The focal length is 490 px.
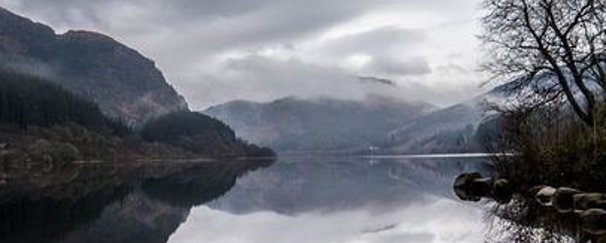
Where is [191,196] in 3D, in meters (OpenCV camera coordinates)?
(-7.25, 4.82, 31.05)

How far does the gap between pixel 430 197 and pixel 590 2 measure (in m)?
12.5

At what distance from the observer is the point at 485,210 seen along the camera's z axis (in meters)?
20.1

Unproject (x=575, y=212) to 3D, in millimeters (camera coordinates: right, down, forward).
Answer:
(8882, 3013, 16861)

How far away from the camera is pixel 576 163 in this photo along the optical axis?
21861mm

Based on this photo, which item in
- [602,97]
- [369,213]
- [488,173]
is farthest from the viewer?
[488,173]

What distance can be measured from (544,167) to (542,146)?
41.6 inches

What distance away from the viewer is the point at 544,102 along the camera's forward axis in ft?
80.1

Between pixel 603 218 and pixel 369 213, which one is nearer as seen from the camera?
pixel 603 218

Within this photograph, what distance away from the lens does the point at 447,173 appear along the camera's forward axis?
60.4 m

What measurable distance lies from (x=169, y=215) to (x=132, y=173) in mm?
52251

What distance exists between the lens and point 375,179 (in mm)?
53484

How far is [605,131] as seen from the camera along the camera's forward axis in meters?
19.8

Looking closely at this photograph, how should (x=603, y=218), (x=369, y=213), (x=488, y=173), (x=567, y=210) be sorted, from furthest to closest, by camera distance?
(x=488, y=173) > (x=369, y=213) > (x=567, y=210) > (x=603, y=218)

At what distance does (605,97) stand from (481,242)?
13.3 metres

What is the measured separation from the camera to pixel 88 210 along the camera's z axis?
2100 centimetres

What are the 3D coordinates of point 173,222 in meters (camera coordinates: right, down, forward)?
(-4.86, 3.79, 17.87)

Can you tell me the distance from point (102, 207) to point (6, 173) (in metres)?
54.1

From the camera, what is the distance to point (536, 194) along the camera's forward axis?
22.2 meters

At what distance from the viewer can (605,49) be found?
922 inches

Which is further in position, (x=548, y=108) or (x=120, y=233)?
(x=548, y=108)

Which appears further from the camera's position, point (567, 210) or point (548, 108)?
point (548, 108)

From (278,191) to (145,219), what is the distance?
2037 centimetres
